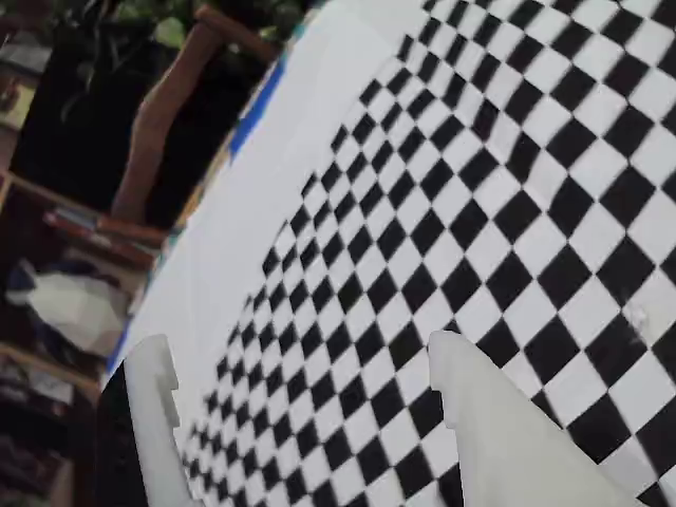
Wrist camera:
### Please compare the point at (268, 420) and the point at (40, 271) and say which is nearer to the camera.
the point at (268, 420)

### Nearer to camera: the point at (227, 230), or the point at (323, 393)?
That would be the point at (323, 393).

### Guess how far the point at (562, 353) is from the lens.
0.199m, roughly.

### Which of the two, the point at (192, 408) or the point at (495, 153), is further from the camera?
The point at (192, 408) is more distant.

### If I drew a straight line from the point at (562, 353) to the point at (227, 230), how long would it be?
Roughly 0.377m.

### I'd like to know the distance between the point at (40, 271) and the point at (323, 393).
Estimated: 1.171m.

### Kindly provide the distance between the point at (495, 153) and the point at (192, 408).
roughly 0.317m

